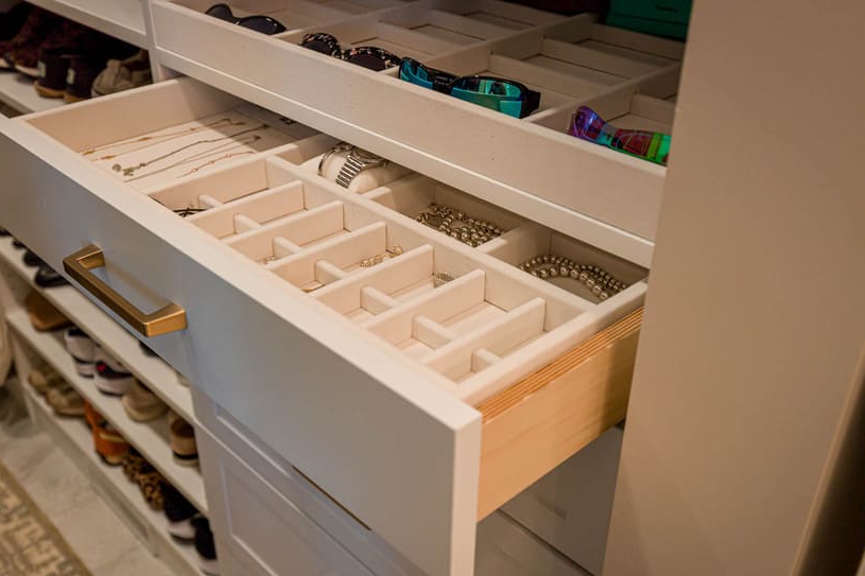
> How long is it, the sunglasses at pixel (x=474, y=88)?
approx. 0.13m
> Range to the jewelry tray at pixel (x=356, y=232)?
approx. 1.28m
